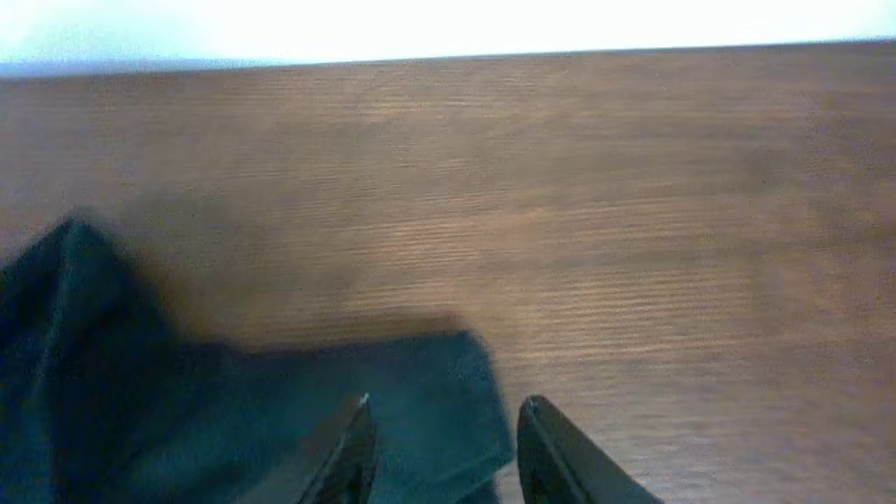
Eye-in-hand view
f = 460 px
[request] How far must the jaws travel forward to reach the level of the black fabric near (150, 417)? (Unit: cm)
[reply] I'd say 5.0 centimeters.
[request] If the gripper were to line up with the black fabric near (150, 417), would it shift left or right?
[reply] Left for the black fabric near (150, 417).
